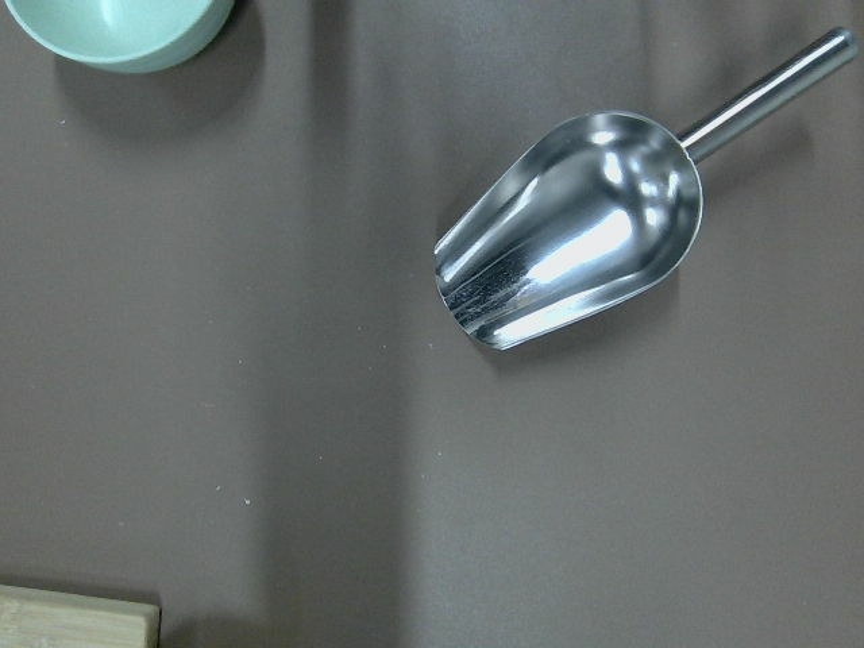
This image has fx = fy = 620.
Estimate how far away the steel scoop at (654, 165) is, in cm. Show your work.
Real span ≈ 20.2 cm
Opposite edges: (461, 324), (770, 71)
Span in pixels = √((770 − 461)² + (324 − 71)²) = 399 px
Depth = focal length × real span / span in pixels = 620 × 20.2 / 399 = 31.4 cm
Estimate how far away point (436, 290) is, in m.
0.366
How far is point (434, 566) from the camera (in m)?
0.359
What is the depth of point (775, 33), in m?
0.356
